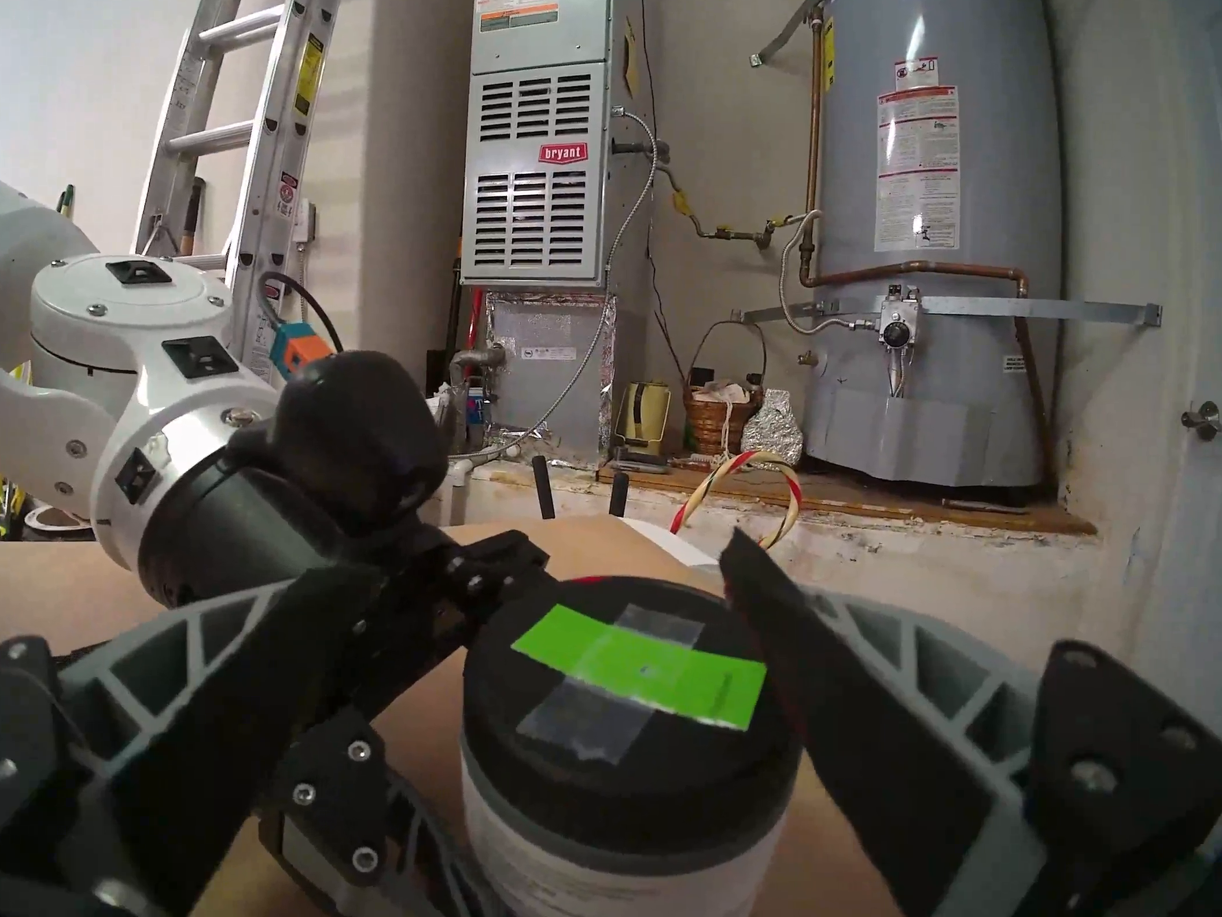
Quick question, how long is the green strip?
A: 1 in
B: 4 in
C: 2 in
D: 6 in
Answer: C
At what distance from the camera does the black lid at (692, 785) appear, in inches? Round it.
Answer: 3 in
